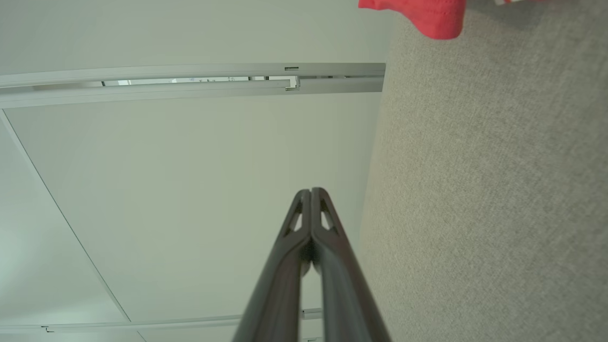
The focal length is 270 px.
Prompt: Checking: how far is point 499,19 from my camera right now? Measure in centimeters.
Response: 15.4 centimeters.

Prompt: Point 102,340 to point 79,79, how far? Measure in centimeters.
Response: 122.6 centimeters.

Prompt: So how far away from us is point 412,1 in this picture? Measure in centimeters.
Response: 15.3 centimeters.

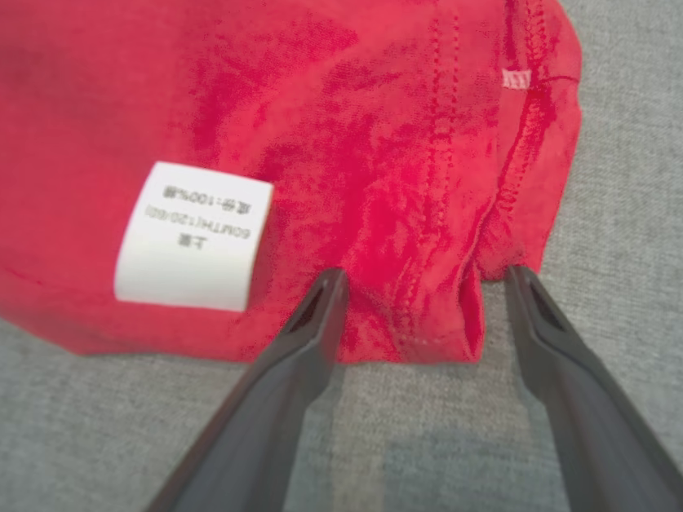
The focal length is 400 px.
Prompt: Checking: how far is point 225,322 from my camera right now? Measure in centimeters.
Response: 9.8 centimeters.

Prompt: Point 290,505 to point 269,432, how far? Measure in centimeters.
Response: 3.7 centimeters.

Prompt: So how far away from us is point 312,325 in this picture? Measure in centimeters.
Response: 8.5 centimeters.

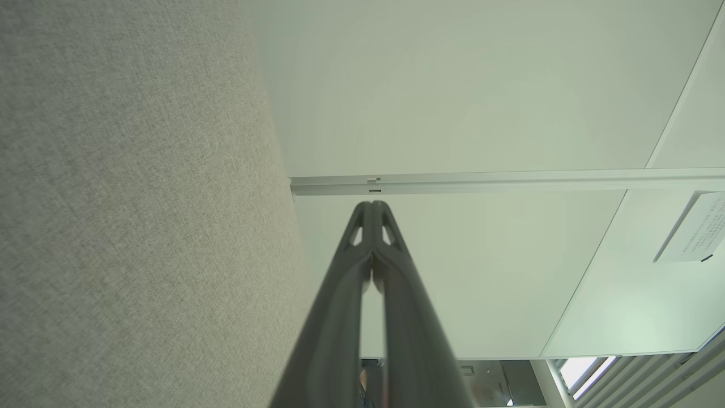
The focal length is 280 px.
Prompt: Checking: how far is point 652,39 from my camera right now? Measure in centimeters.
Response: 54.9 centimeters.

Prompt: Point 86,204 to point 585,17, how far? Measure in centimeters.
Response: 80.9 centimeters.

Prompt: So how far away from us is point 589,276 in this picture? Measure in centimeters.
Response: 95.3 centimeters.

